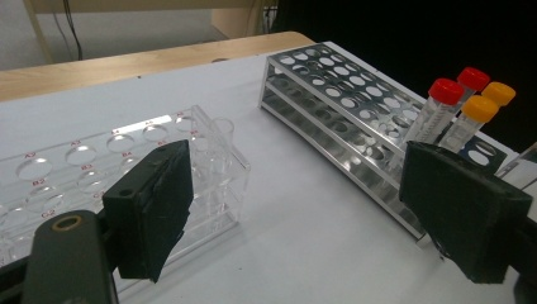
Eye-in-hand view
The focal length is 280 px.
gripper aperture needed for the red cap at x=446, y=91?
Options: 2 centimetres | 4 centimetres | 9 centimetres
2 centimetres
